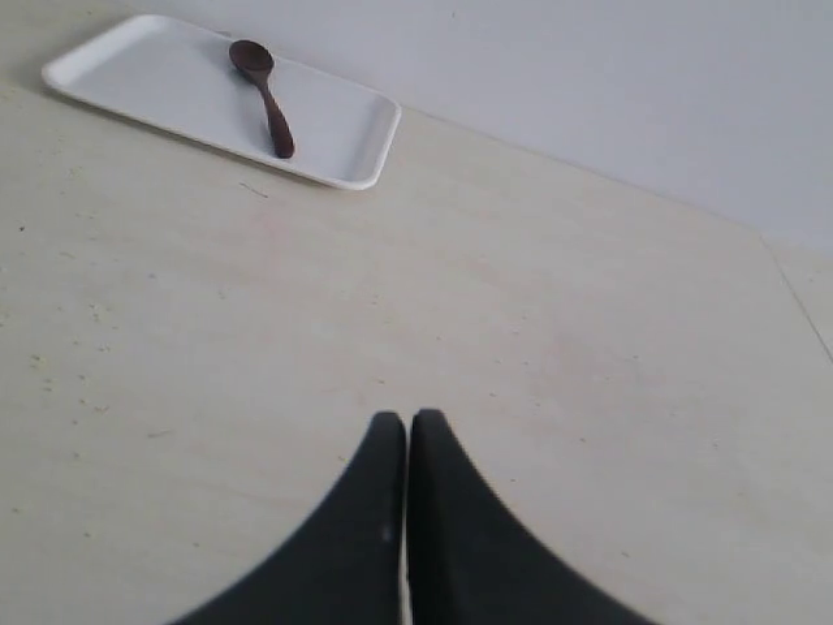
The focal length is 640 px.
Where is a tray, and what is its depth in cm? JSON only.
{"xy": [158, 70], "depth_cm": 54.9}
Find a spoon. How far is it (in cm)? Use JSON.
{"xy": [250, 57], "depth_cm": 60.5}
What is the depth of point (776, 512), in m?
0.38
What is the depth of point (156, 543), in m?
0.26
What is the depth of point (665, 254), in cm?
58.8
